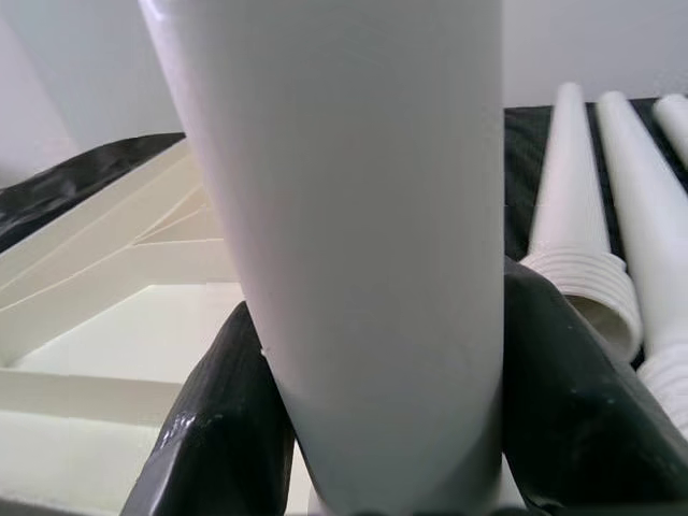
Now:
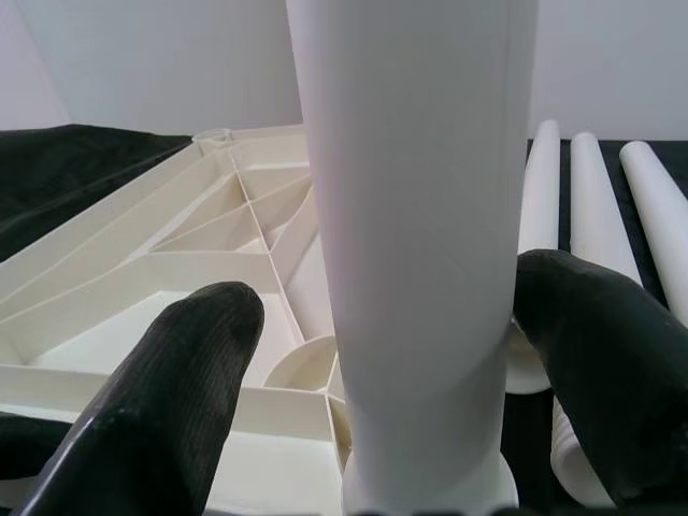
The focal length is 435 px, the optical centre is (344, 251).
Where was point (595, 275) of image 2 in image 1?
on the gripper
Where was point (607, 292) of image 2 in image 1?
on the gripper
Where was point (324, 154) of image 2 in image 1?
moved
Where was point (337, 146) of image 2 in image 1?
moved
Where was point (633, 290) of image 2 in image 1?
on the gripper
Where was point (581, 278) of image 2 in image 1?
on the gripper
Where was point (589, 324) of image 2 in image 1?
on the gripper
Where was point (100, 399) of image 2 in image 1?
on the gripper
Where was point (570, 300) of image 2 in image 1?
on the gripper
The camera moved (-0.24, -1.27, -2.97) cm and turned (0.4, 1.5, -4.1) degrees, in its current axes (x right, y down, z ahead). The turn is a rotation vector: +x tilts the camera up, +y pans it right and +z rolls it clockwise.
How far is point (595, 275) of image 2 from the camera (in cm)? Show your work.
Same point in image 1: it moves with the camera, so can't triangulate
Depth by eye ~ 7.3 cm
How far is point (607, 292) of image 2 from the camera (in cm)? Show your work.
Same point in image 1: it moves with the camera, so can't triangulate
Depth by eye ~ 6.9 cm
